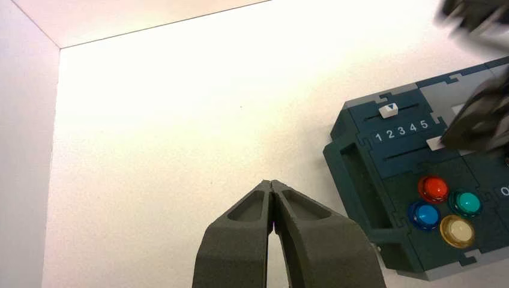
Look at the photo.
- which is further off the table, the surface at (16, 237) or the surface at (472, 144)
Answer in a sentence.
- It's the surface at (472, 144).
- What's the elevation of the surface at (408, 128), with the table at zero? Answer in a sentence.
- It's 8.8 centimetres up.
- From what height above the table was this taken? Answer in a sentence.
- The camera is at 39.0 centimetres.
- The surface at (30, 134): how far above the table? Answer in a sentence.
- Its height is 4.7 centimetres.
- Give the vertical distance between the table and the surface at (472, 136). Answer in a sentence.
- It's 15.8 centimetres up.
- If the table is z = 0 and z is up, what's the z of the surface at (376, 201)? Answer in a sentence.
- Its height is 7.5 centimetres.
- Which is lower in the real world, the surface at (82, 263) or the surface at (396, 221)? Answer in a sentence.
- The surface at (82, 263) is lower.
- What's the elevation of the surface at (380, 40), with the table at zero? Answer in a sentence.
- Its height is 0.0 centimetres.
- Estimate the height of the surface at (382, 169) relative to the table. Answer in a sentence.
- It's 8.8 centimetres up.
